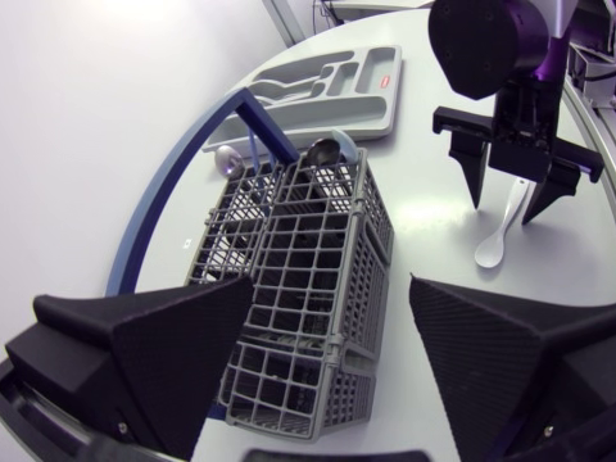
(1) Give me the depth of the point at (315, 413). In meters, please.
Solution: 0.135 m
(2) Camera-to-point at (225, 25) range (meters)?
Solution: 0.836 m
(3) Tell me which of the point at (117, 182) and the point at (353, 194) sits nearer to the lens.
Solution: the point at (353, 194)
(4) how far between the point at (419, 39) and the point at (507, 168)
In meters, please.
Solution: 0.560 m
(5) Along the viewing direction, how far away is the point at (419, 39) (meters)?
Solution: 0.530 m
(6) Calculate the distance from the point at (353, 194) to the point at (225, 25). In meters, please.
Solution: 1.014 m
(7) What's the camera depth reading for the point at (507, 168) (meters)?
Solution: 0.159 m
